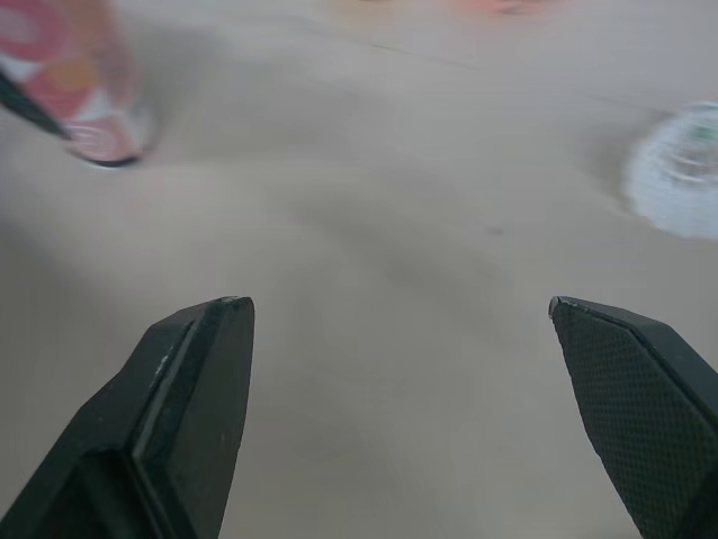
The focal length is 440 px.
Prompt: does the camera sit more than 100 mm from the spot at 687,485
a: No b: Yes
Response: a

Prompt: Tell me if the spot at 652,468 is farther away than the spot at 664,140.
a: No b: Yes
Response: a

Prompt: Find the distance between the spot at 687,485 and the spot at 52,66.
a: 293 mm b: 150 mm
Response: a

